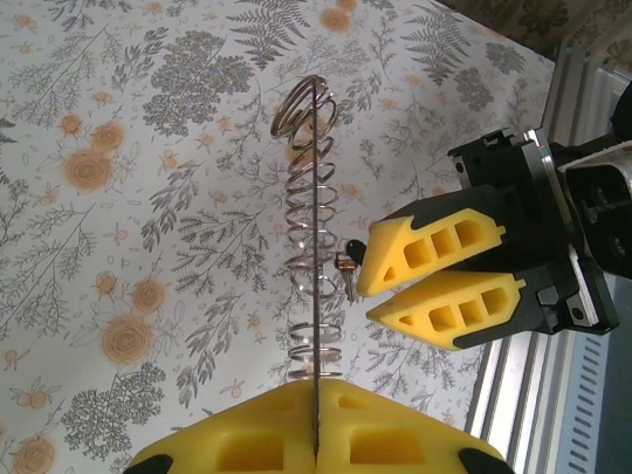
Operator: Is point [27, 407] more remote from the camera than point [576, 114]? (yes/no)
Robot: no
Operator: How much farther from the camera is point [419, 153] than point [577, 459]? Reply in plain English.
Robot: Looks like 10.3 centimetres.
Operator: From where the camera is, is point [23, 432] the more distant one compared to point [107, 181]? (yes/no)
Robot: no
Operator: Estimate the distance between the camera and point [611, 390]. Reply in plain English.
Robot: Approximately 47.5 centimetres.
